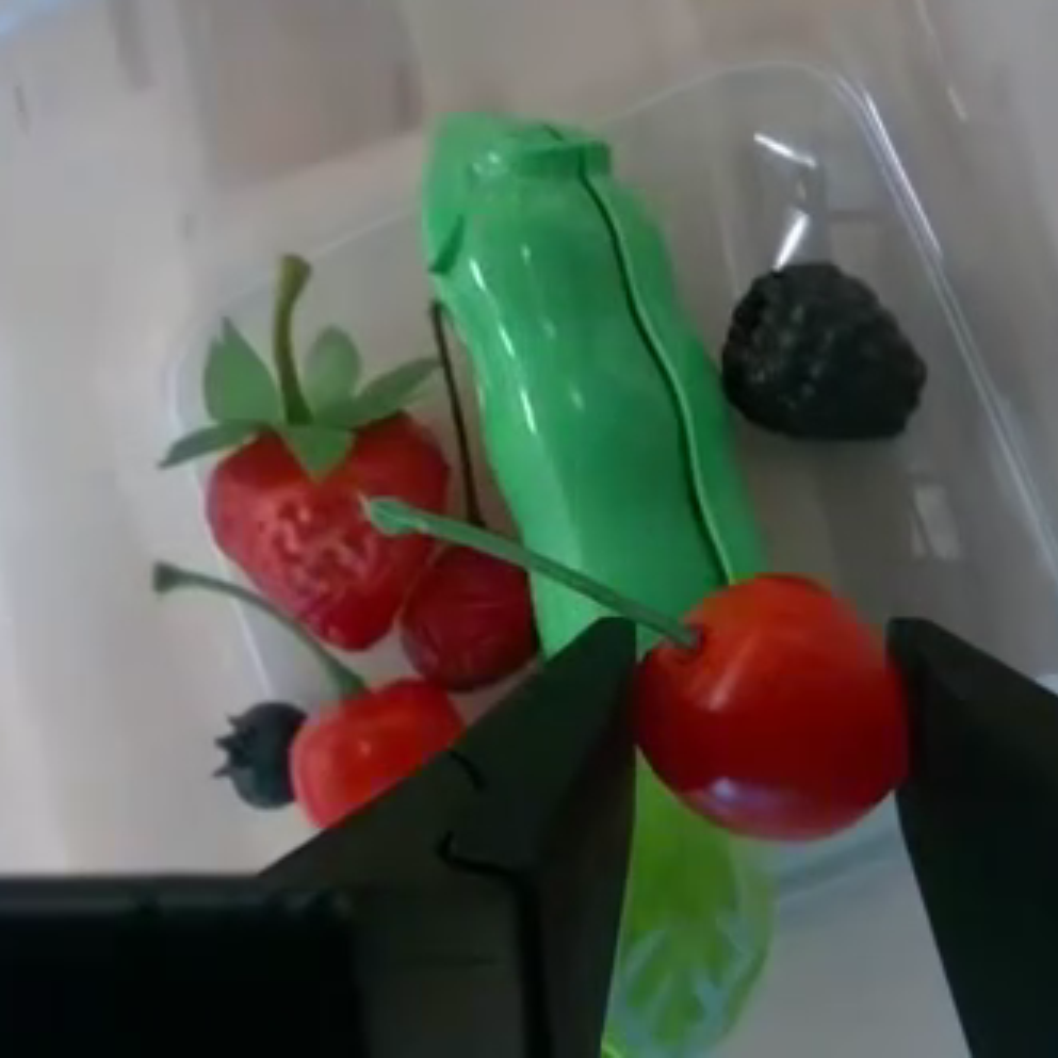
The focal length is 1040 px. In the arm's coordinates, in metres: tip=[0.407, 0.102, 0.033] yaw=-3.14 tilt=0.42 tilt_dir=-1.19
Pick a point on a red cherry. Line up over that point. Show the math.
Red cherry: at (775, 695)
Spot straight below the gripper: (781, 672)
Offset right in the picture ~ 0.001 m
Offset up in the picture ~ 0.000 m
Picture right, in the arm's axes = (cos(yaw), sin(yaw)) = (cos(-3.14), sin(-3.14)) = (-1.000, -0.002)
Picture up, in the arm's axes = (-sin(yaw), cos(yaw)) = (0.002, -1.000)
Move = offset right * picture right + offset up * picture up = 0.001 * (-1.000, -0.002) + 0.000 * (0.002, -1.000) = (-0.001, 0.000) m
Goal = tip + move = (0.407, 0.102) + (-0.001, 0.000) = (0.406, 0.102) m
Distance to move = sqrt((-0.001)**2 + 0.000**2) = 0.001 m
Lined up to begin with (within 0.02 m)? 0.001 < 0.02, so yes
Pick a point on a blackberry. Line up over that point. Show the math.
Blackberry: at (823, 350)
Spot straight below the gripper: (781, 672)
Offset right in the picture ~ 0.004 m
Offset up in the picture ~ 0.038 m
Picture right, in the arm's axes = (cos(yaw), sin(yaw)) = (cos(-3.14), sin(-3.14)) = (-1.000, -0.002)
Picture up, in the arm's axes = (-sin(yaw), cos(yaw)) = (0.002, -1.000)
Move = offset right * picture right + offset up * picture up = 0.004 * (-1.000, -0.002) + 0.038 * (0.002, -1.000) = (-0.004, -0.038) m
Goal = tip + move = (0.407, 0.102) + (-0.004, -0.038) = (0.403, 0.064) m
Distance to move = sqrt((-0.004)**2 + (-0.038)**2) = 0.038 m
Lined up to begin with (within 0.02 m)? 0.038 >= 0.02, so no
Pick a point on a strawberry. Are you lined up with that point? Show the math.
Strawberry: at (311, 535)
Spot straight below the gripper: (781, 672)
Offset right in the picture ~ -0.061 m
Offset up in the picture ~ 0.015 m
Picture right, in the arm's axes = (cos(yaw), sin(yaw)) = (cos(-3.14), sin(-3.14)) = (-1.000, -0.002)
Picture up, in the arm's axes = (-sin(yaw), cos(yaw)) = (0.002, -1.000)
Move = offset right * picture right + offset up * picture up = -0.061 * (-1.000, -0.002) + 0.015 * (0.002, -1.000) = (0.061, -0.015) m
Goal = tip + move = (0.407, 0.102) + (0.061, -0.015) = (0.468, 0.087) m
Distance to move = sqrt(0.061**2 + (-0.015)**2) = 0.063 m
Lined up (within 0.02 m)? 0.063 >= 0.02, so no
